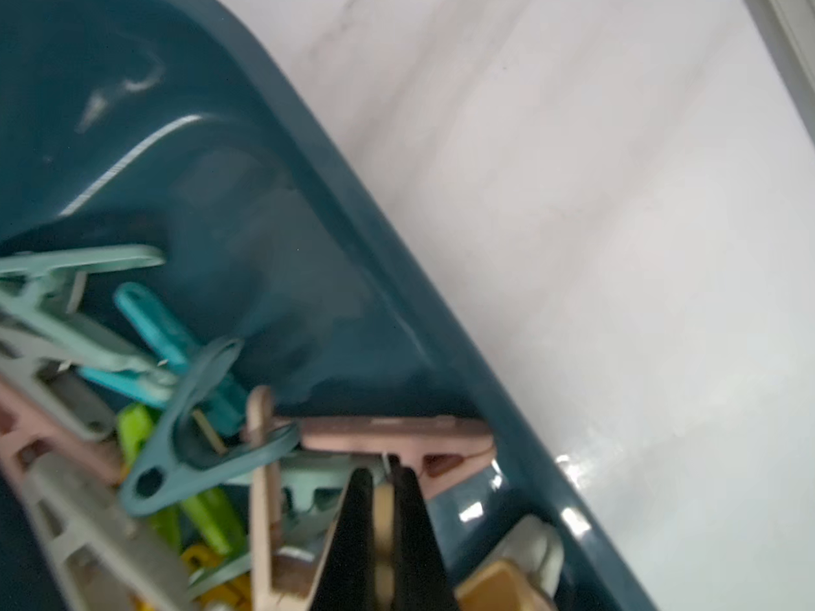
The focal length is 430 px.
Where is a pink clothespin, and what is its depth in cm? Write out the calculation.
Position in the image: (17, 429)
Edges: (11, 485), (50, 417)
Apparent size = sqrt((50 - 11)**2 + (485 - 417)**2) = 78 px
Physical size ~ 2.4 cm
Distance from the camera = focal length * physical size / apparent size = 430 * 2.4 / 78 = 13.2 cm
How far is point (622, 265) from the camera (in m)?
0.14
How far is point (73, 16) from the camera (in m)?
0.09
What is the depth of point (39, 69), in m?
0.10
